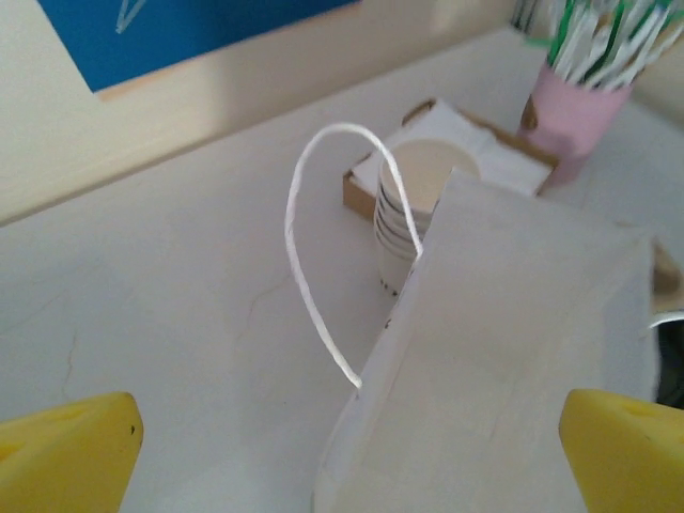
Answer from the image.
pixel 19,483-to-pixel 36,391 depth gap:
38.8 cm
pixel 494,70 distance to camera:
75.9 cm
depth order pixel 565,242 vs pixel 601,211 - farther:
pixel 601,211
pixel 95,175 depth estimate:
61.3 cm
pixel 637,449 camera depth:
7.0 cm
